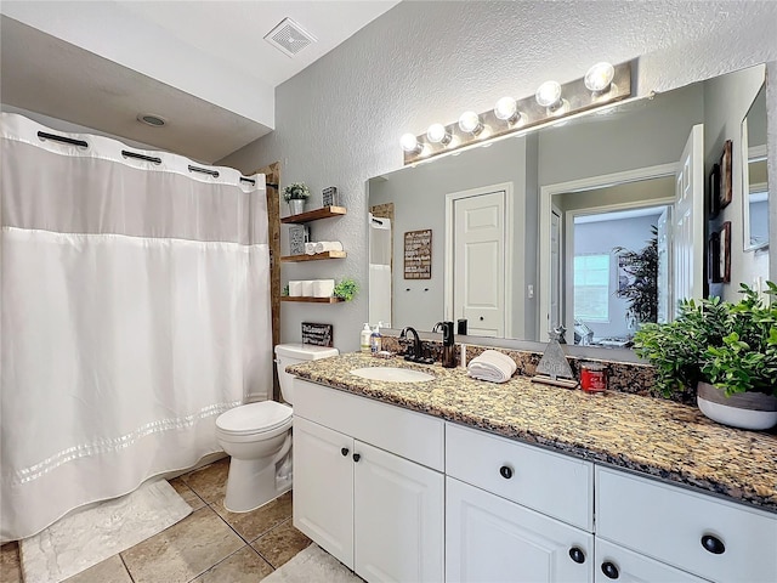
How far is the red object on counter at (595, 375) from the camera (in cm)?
122.1
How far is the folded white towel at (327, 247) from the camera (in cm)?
214.9
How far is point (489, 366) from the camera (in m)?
1.380
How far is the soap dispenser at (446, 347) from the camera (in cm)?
162.4
